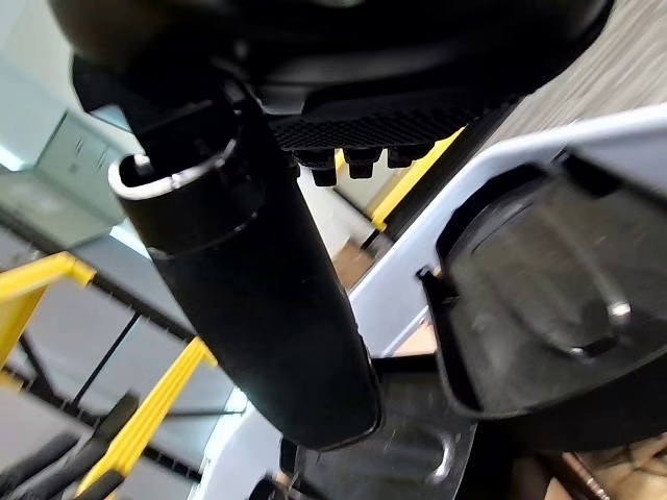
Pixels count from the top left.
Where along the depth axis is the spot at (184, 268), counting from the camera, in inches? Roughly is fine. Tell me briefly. Along the camera's viewing axis, the spot at (184, 268) is 3 in out.
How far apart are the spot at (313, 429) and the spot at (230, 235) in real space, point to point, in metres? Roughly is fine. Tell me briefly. The distance from the spot at (313, 429) to the spot at (230, 235) is 0.06 m.
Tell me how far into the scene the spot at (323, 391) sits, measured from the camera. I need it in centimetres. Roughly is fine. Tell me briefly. From where the picture was taken, the spot at (323, 391) is about 9 cm away.
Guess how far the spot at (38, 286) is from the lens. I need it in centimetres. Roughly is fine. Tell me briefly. The spot at (38, 286) is at a depth of 73 cm.
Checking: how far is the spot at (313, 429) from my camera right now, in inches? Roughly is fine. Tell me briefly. The distance from the camera to the spot at (313, 429) is 4 in.
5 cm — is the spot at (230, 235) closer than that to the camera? no
